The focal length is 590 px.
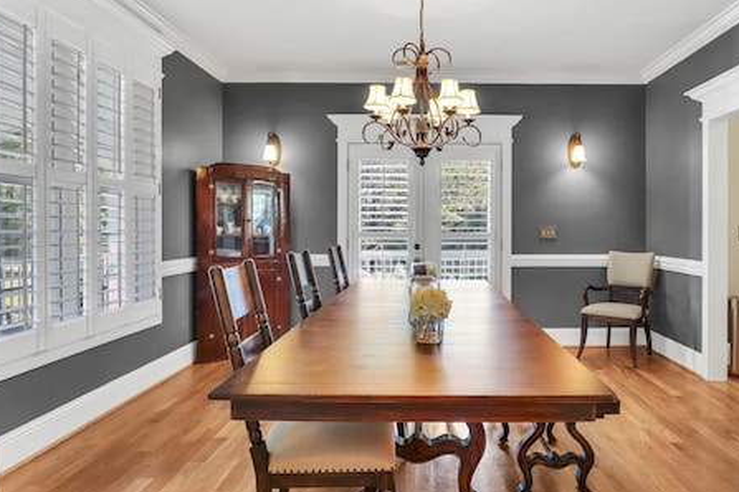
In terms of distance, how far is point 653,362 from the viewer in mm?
5025

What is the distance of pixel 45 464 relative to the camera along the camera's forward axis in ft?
10.3

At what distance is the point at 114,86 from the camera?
405 centimetres

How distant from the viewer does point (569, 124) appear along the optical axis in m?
5.79

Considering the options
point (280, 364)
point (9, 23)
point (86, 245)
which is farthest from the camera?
point (86, 245)

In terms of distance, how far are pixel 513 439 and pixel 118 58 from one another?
3464 millimetres

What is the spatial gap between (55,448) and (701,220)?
466 centimetres

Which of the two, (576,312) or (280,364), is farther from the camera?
(576,312)

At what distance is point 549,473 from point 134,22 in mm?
3896

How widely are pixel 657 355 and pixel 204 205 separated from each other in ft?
14.1

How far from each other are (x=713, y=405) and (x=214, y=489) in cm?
319

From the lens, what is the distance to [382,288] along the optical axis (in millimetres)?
4104

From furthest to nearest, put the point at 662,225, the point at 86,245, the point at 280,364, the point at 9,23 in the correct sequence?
the point at 662,225 > the point at 86,245 > the point at 9,23 > the point at 280,364

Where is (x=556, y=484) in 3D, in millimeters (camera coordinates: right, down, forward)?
(863, 1101, 2663)

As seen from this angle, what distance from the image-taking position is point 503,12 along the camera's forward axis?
4.15 meters

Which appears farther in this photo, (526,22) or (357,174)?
(357,174)

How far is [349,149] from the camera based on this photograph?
596cm

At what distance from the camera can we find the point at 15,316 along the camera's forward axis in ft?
10.2

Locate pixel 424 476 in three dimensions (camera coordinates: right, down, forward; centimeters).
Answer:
(26, 109, 279)

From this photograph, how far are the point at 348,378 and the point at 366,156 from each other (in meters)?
4.44

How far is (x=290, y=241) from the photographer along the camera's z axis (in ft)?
19.8

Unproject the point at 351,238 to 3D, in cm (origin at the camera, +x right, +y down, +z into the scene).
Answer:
(-17, -7, 601)

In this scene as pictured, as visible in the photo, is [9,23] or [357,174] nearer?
[9,23]
